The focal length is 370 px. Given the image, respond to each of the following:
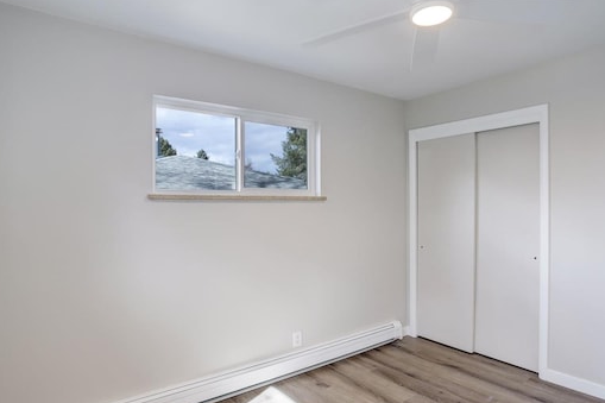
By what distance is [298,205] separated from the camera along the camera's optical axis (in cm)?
305

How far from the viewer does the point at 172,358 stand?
96.1 inches

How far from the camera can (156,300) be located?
239cm

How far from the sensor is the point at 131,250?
232 centimetres

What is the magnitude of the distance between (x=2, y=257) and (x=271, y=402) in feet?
5.95

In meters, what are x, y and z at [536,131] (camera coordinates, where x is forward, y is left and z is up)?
(2.89, -1.88, 0.56)

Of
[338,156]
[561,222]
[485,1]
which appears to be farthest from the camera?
[338,156]

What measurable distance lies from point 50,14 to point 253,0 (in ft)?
3.77

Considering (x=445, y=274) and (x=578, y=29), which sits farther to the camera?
(x=445, y=274)

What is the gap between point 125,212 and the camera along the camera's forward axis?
2.32 m

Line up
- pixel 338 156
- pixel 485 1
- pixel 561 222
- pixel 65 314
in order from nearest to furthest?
pixel 485 1 → pixel 65 314 → pixel 561 222 → pixel 338 156

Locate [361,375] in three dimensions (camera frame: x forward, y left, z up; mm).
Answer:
(2909, -482, -1398)

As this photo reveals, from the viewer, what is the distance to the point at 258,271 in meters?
2.82

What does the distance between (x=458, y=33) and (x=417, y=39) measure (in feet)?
2.23

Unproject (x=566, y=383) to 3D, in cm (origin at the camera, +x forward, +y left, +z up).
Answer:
(260, -195, -134)

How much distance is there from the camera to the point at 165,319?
2423mm

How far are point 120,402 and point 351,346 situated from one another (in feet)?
5.99

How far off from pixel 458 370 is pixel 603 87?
93.2 inches

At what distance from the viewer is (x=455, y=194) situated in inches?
134

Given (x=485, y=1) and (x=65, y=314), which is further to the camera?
(x=65, y=314)

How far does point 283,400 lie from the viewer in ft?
8.32

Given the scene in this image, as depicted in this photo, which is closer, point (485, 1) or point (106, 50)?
point (485, 1)

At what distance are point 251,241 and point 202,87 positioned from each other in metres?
1.16
